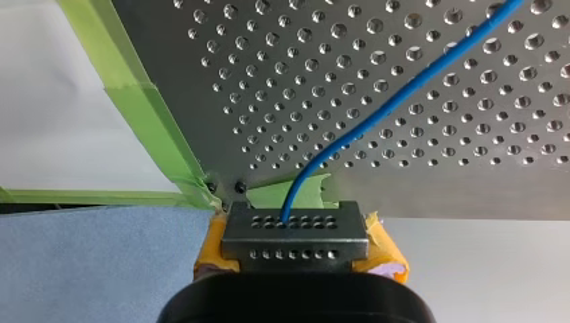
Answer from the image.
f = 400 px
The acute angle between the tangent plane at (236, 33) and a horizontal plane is 1°.
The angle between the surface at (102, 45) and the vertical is 89°.
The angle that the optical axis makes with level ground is 41°.
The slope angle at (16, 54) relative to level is 2°.
